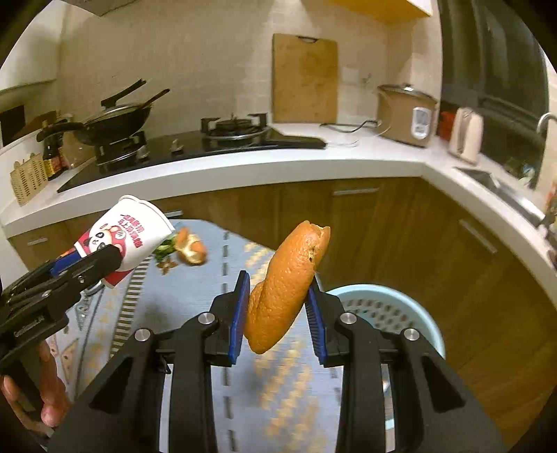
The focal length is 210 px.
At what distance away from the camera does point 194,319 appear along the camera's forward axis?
0.243 ft

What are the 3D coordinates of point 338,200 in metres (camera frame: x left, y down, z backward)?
(-0.159, -0.069, -0.541)

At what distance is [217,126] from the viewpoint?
0.63m

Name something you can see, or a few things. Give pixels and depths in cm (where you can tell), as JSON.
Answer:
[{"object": "rice cooker", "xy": [406, 113], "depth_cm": 61.5}, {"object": "white counter", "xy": [279, 164], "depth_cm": 42.8}, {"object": "patterned tablecloth", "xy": [209, 279], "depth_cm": 30.2}, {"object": "cutting board", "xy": [305, 78], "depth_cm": 79.9}, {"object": "light blue perforated basket", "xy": [411, 300]}, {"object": "wok", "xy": [118, 122], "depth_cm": 44.8}]

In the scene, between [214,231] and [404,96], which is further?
[404,96]

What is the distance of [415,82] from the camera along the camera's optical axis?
723mm

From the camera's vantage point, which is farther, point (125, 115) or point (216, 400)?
point (125, 115)

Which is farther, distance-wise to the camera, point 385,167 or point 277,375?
point 385,167

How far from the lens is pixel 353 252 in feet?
2.22

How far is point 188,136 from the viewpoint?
684 millimetres

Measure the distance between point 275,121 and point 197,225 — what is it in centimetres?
69.1

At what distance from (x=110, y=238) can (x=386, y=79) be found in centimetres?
131.9

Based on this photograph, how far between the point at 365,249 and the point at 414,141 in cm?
47.2

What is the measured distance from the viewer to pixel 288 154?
0.46 m

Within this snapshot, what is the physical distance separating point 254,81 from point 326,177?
2.114 feet

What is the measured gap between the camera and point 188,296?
10.85 inches

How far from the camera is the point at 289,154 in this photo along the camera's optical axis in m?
0.46

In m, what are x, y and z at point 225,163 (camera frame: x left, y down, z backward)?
(0.107, -0.128, -0.416)
